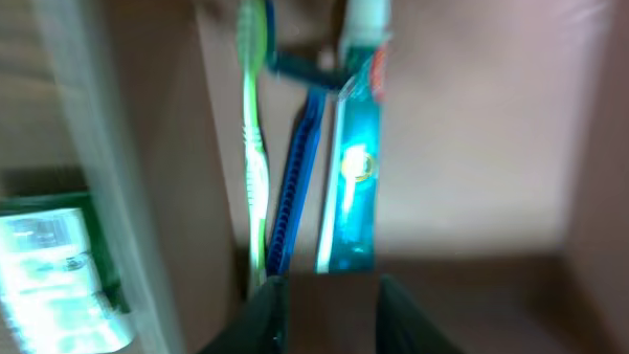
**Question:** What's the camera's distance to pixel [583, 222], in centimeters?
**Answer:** 17.8 centimeters

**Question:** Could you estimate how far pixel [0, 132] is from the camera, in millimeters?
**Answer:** 171 millimeters

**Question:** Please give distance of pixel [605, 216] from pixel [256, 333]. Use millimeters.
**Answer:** 186 millimeters

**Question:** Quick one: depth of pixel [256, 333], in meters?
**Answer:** 0.064 meters

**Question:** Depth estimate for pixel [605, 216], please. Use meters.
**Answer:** 0.164 meters

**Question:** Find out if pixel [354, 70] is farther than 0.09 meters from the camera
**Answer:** yes

